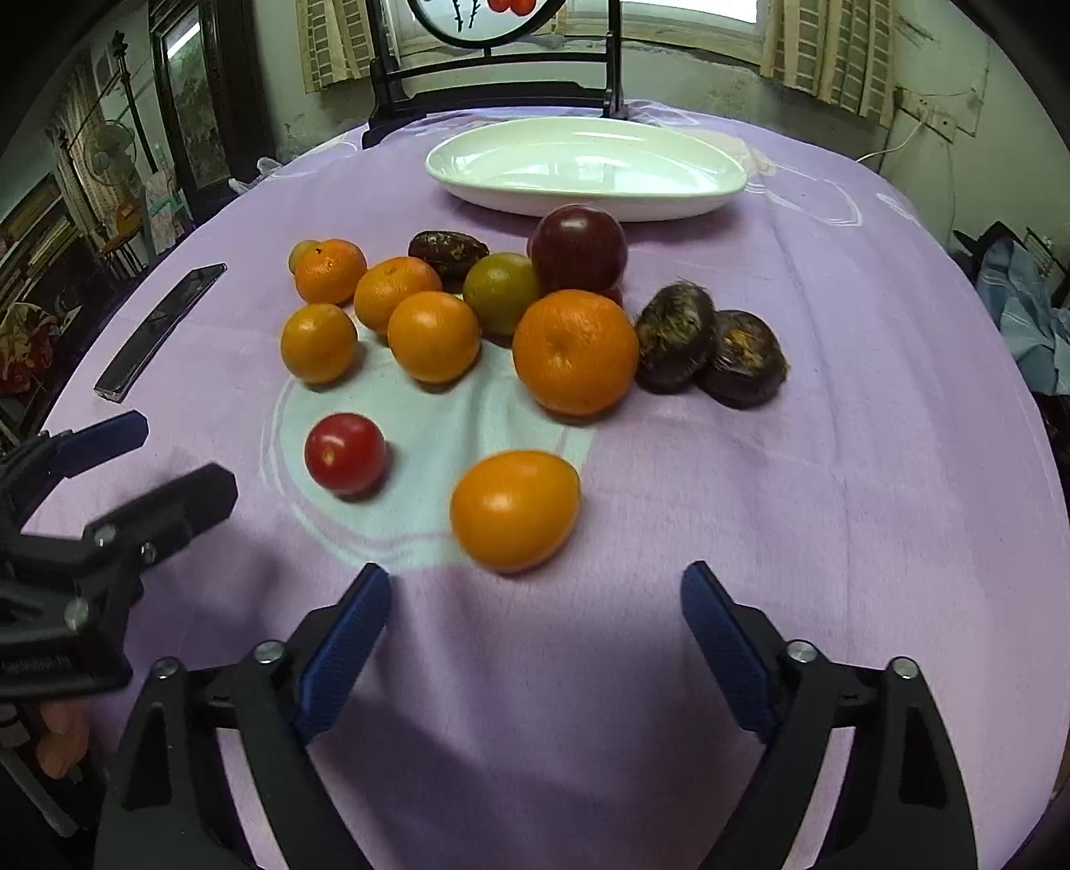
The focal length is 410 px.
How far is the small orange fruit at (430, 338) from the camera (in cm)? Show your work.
Physical span ≈ 3.5 cm
Edges: (402, 367), (465, 304)
Span in pixels = √((465 − 402)² + (367 − 304)²) = 89 px
Distance = focal length × physical span ÷ span in pixels = 410 × 3.5 ÷ 89 = 16.1 cm
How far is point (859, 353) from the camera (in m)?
0.170
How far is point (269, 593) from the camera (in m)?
0.123
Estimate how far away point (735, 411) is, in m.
0.155
